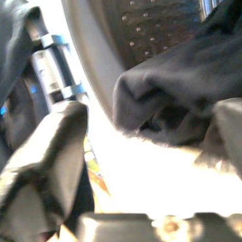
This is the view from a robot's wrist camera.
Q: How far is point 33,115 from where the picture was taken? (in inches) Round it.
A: 13 inches.
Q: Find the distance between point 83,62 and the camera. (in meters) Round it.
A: 0.31 meters.
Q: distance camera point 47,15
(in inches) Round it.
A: 12 inches.
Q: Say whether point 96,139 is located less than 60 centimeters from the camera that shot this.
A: Yep.
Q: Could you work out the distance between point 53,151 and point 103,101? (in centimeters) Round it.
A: 25 centimeters.
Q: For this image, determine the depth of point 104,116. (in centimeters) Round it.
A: 30 centimeters.
